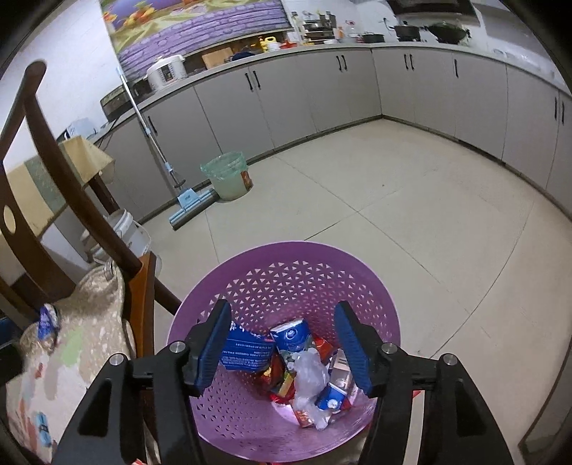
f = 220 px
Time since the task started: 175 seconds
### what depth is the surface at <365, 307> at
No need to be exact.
Roughly 9 in

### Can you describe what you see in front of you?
I'm looking down at a round purple basket holding assorted packets and a crumpled plastic bag, with my two black gripper fingers over it. Beyond it is a pale tiled floor with a small bin and a squeegee-like tool near a curved row of grey cabinets. A wooden chair stands on the left, and various kitchen items sit on the counter above the cabinets.

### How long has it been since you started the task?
175 seconds

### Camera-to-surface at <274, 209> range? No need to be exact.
Roughly 41 in

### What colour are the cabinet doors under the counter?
Grey

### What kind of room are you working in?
A kitchen

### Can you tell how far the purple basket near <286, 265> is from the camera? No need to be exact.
Roughly 10 in

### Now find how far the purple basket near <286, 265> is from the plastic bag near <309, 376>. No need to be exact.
Roughly 6 in

